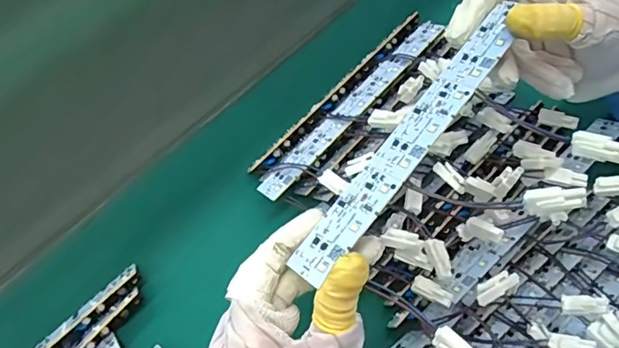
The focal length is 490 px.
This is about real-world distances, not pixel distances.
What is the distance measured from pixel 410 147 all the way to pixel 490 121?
11.5 cm

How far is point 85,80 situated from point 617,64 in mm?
474

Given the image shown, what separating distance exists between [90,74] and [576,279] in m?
0.48

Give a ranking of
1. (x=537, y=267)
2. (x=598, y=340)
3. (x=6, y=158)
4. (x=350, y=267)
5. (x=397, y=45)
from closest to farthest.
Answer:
1. (x=350, y=267)
2. (x=598, y=340)
3. (x=537, y=267)
4. (x=397, y=45)
5. (x=6, y=158)

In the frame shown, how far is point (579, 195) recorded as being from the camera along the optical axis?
0.710 ft

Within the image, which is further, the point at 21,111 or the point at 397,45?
the point at 21,111

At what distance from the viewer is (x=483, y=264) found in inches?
12.27

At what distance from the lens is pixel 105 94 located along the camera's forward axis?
20.48 inches

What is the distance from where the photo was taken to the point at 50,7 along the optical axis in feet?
1.64

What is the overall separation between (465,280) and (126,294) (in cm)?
22.4

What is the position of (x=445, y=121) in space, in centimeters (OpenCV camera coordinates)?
(6.9, -2.6, 24.6)

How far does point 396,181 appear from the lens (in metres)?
0.24

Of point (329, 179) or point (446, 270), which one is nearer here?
point (446, 270)

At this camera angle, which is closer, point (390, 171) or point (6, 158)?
point (390, 171)

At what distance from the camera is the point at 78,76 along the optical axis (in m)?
0.51

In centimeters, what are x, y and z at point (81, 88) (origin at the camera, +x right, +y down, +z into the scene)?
(-23.3, -8.8, 51.5)

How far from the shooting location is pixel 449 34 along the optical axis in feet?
0.92

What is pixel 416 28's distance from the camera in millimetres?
409

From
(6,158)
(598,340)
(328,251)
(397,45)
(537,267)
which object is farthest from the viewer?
(6,158)

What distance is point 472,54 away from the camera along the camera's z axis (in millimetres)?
263

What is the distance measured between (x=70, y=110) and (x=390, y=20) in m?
0.39

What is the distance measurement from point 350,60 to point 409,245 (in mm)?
422

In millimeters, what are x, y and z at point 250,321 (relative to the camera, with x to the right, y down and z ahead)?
(-25, 64, 219)
